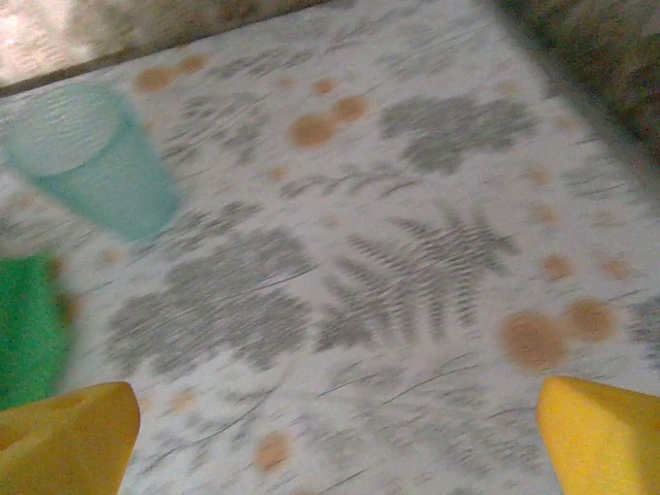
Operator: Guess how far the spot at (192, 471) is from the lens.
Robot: Approx. 23.7 cm.
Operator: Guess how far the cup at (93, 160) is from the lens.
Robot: Approx. 23.0 cm.
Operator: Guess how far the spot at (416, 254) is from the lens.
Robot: Approx. 29.2 cm.
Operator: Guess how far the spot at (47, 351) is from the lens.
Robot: Approx. 27.1 cm.
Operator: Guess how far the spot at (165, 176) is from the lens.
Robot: Approx. 30.4 cm.
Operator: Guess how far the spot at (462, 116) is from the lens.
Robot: Approx. 35.0 cm.
